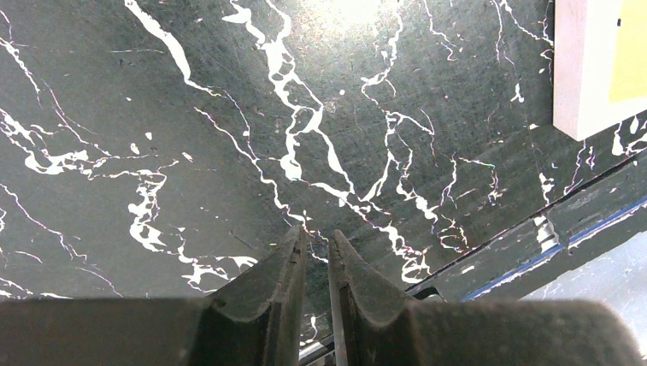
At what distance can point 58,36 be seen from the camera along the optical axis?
0.548ft

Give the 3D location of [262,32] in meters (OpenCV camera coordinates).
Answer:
(-0.031, -0.076, 0.188)

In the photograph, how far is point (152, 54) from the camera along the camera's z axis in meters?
0.181

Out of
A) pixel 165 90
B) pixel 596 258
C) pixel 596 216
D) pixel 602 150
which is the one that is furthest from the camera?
pixel 596 258

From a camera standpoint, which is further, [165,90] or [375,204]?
[375,204]

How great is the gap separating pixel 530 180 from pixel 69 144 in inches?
12.80

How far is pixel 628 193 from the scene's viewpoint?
1.142 feet

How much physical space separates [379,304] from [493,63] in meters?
0.209

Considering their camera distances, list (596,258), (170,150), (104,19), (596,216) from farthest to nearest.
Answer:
(596,258)
(596,216)
(170,150)
(104,19)

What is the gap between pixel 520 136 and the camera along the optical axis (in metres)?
0.272

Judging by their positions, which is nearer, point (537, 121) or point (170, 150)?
point (170, 150)

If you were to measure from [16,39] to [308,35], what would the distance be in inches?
5.29

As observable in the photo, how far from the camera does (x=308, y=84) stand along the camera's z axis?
0.210 metres

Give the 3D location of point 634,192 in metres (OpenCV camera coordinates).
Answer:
(0.296, 0.009, 0.349)

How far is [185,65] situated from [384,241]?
0.198m

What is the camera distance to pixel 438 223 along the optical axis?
306 mm

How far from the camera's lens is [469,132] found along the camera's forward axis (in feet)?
0.847

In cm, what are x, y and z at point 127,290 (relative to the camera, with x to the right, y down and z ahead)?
(-14.3, 7.8, 26.6)

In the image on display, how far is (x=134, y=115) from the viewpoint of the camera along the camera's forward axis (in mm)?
196

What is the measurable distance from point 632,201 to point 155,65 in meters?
0.429

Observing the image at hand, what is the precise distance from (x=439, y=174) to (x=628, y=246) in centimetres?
29.5

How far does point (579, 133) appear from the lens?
0.251 m
